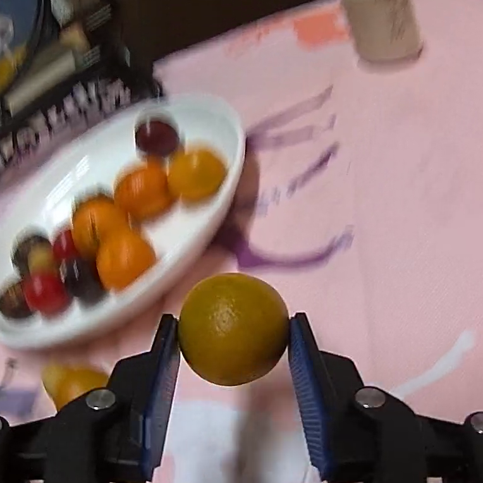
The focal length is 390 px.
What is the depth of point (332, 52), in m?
0.370
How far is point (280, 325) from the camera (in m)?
0.114
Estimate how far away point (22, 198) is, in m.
0.355
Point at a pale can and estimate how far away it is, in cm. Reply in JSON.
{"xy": [380, 8], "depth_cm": 27.2}
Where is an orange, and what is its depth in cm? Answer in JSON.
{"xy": [233, 330], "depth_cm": 10.9}
